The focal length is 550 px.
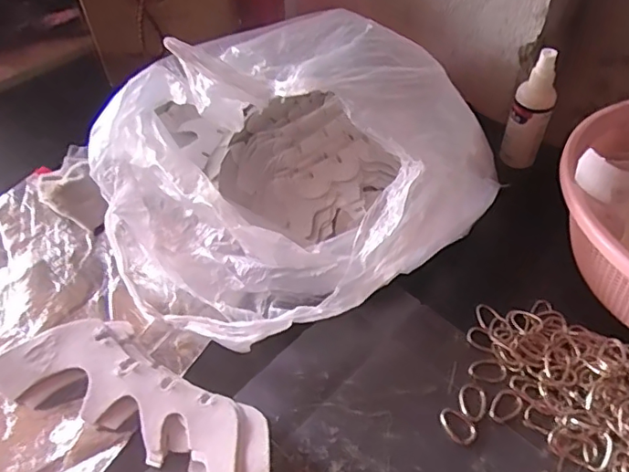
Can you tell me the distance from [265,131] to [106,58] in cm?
34.1

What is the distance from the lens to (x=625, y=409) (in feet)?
1.307

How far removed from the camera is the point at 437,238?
44.9 cm

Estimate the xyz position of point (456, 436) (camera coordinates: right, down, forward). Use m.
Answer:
(0.105, 0.149, 0.411)

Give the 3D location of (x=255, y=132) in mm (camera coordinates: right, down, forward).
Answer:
(-58, -101, 539)

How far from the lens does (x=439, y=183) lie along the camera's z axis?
43.3cm

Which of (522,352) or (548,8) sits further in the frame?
(548,8)

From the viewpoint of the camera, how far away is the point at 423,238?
43.5 centimetres

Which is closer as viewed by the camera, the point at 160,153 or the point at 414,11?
the point at 160,153

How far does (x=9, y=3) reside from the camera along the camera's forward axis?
30.72 inches

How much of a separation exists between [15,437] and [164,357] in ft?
0.389

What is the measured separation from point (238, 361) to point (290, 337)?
47 millimetres

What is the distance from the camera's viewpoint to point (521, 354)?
1.454 feet

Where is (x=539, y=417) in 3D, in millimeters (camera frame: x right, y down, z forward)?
(170, 137, 417)

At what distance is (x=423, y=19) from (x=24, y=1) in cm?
56.1

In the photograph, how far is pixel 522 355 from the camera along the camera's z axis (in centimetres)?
44.3

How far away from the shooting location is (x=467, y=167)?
0.488 meters

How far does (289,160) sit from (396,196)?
0.139 m

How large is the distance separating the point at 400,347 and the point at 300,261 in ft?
0.364

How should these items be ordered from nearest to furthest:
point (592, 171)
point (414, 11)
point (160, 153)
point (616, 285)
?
point (592, 171) < point (616, 285) < point (160, 153) < point (414, 11)

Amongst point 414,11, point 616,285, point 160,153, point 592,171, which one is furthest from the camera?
point 414,11

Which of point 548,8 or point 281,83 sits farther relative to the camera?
point 548,8

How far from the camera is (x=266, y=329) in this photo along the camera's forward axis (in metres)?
0.440
